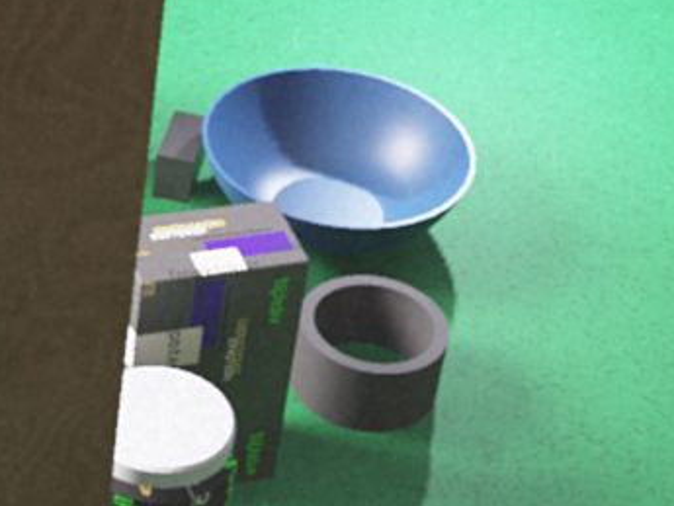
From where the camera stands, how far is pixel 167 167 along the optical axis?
1.565 m

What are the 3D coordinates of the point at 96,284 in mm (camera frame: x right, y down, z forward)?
(-77, 10, 745)

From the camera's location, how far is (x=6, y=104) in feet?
2.217

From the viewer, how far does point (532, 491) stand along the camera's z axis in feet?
4.606

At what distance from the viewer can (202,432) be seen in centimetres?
121.0

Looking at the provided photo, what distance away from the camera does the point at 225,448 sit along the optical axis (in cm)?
120.6

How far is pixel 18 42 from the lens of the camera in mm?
664

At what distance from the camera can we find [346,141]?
5.357 ft

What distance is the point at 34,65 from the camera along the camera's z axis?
2.209 ft

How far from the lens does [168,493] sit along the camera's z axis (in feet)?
3.922
